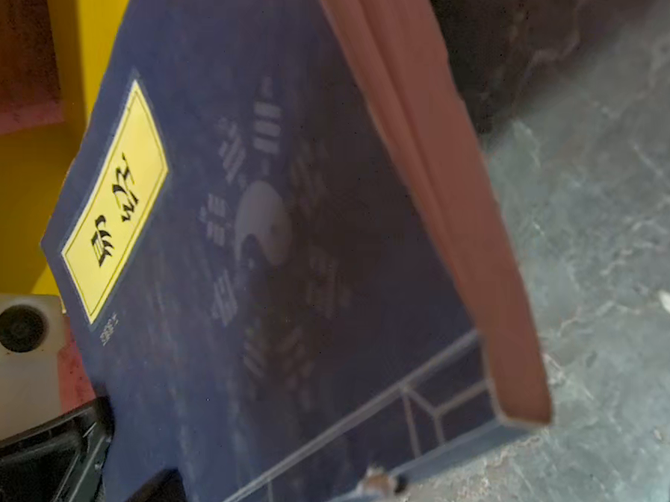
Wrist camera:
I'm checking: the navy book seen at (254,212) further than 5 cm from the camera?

yes

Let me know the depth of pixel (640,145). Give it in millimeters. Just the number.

87

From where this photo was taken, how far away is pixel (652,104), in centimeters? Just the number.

8.2

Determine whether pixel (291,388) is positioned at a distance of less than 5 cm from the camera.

no

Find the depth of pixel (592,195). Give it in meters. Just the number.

0.100

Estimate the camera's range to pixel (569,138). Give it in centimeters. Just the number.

10.0

